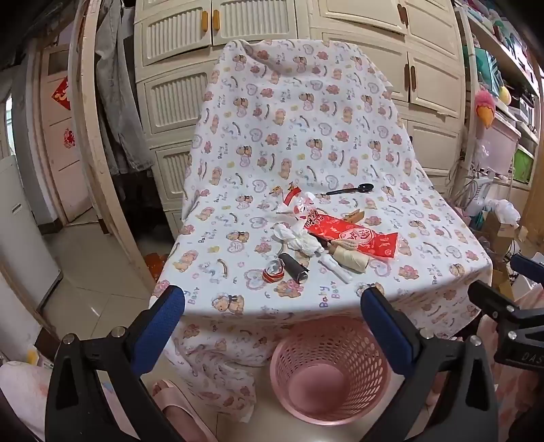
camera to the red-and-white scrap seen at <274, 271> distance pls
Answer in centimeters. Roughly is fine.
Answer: 26 cm
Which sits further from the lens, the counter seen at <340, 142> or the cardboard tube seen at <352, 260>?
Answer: the counter
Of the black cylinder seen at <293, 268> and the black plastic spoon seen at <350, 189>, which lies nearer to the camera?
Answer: the black cylinder
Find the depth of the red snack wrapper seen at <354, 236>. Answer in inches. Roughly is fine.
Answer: 11 in
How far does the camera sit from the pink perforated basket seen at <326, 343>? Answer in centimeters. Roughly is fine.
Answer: 45 cm
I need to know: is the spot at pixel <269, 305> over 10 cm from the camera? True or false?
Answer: true
